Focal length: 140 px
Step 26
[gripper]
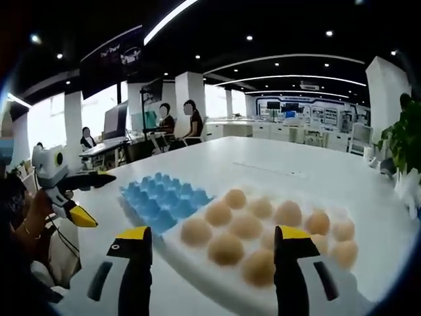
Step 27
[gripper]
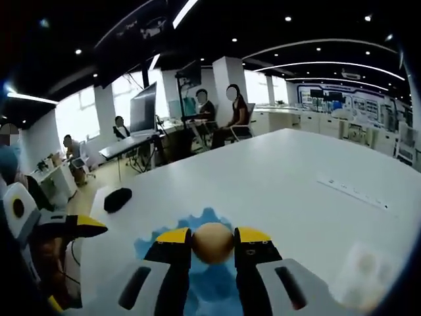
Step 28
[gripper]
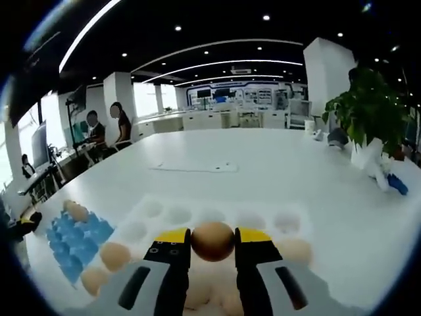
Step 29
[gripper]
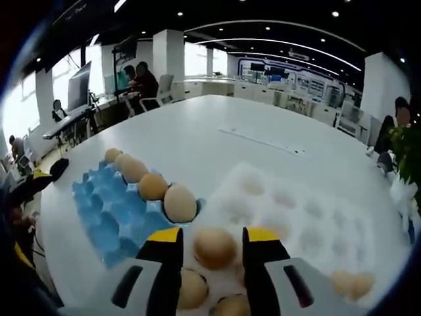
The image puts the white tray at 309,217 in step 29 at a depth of 6 in.
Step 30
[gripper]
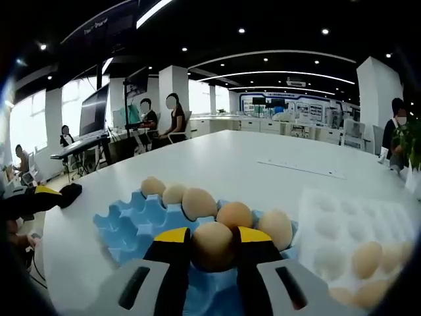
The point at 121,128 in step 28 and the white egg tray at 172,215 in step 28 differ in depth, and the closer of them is the white egg tray at 172,215 in step 28.
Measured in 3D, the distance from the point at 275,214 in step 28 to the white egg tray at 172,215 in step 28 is 6 in.
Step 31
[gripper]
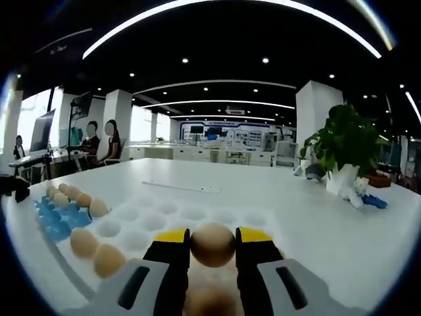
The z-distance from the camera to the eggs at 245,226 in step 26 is 7 in.
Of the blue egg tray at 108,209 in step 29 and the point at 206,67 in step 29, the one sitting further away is the point at 206,67 in step 29.
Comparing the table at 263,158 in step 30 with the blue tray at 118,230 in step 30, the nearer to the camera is the blue tray.
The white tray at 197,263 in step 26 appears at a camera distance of 5 in.
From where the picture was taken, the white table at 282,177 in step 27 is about 14 in away.
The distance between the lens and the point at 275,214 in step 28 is 7 in.
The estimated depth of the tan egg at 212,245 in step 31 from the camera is 3 in.
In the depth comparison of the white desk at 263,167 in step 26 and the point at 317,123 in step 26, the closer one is the white desk at 263,167 in step 26.
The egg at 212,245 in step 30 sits 4 in from the camera.
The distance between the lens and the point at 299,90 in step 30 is 201 in.
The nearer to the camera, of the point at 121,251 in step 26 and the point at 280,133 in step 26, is the point at 121,251 in step 26.
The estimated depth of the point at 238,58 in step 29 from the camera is 242 in.
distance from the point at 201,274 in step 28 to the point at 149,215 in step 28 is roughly 5 in
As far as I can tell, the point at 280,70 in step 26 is 154 in from the camera.
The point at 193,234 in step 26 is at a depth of 7 in.
